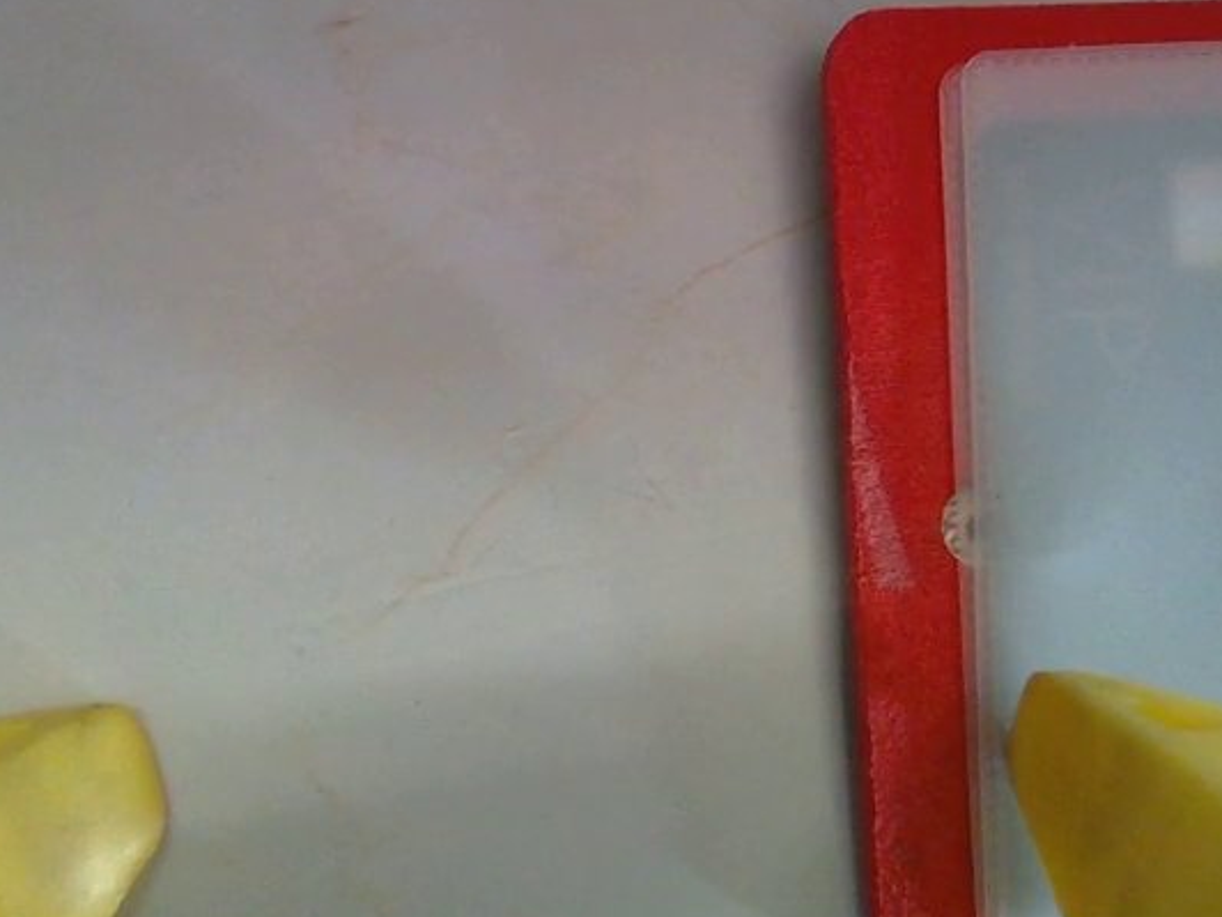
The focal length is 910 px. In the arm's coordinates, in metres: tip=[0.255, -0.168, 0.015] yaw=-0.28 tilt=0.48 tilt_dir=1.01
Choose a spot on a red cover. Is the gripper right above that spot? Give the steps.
Red cover: at (890, 60)
Spot straight below the gripper: (553, 716)
Error right in the image ≈ 0.036 m
Error up in the image ≈ 0.070 m
Image right, in the arm's axes = (cos(yaw), sin(yaw)) = (cos(-0.28), sin(-0.28)) = (0.961, -0.276)
Image up, in the arm's axes = (-sin(yaw), cos(yaw)) = (0.276, 0.961)
Move = error right × image right + error up × image up = 0.036 × (0.961, -0.276) + 0.070 × (0.276, 0.961) = (0.054, 0.057) m
Target = tip + move = (0.255, -0.168) + (0.054, 0.057) = (0.309, -0.111) m
Distance to move = √(0.054² + 0.057²) = 0.079 m
Lined up (within 0.02 m)? 0.079 ≥ 0.02, so no
